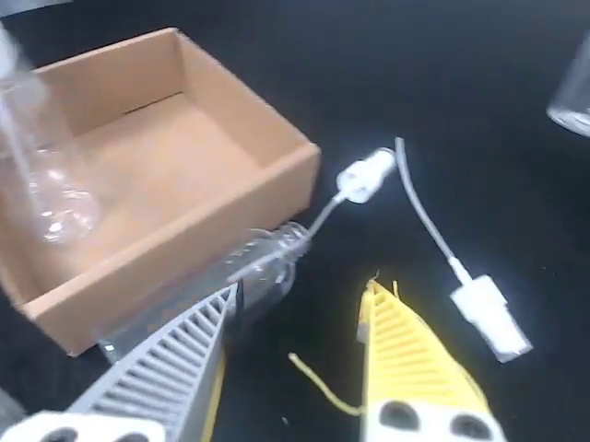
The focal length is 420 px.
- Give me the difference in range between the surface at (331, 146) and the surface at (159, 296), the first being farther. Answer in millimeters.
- About 100 mm.
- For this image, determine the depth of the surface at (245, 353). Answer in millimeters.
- About 223 mm.
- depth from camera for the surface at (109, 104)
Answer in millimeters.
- About 308 mm.
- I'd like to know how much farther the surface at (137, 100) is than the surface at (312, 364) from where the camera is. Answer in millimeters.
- About 100 mm.
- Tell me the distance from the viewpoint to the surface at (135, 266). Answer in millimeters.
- About 200 mm.
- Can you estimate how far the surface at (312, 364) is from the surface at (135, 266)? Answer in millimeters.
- About 104 mm.
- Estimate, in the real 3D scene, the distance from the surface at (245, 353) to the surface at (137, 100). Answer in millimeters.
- About 210 mm.
